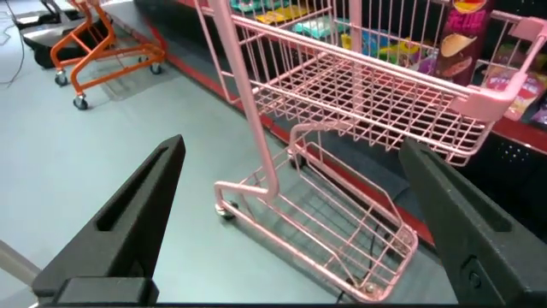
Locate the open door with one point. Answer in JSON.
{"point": null}
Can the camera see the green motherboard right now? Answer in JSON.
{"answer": false}
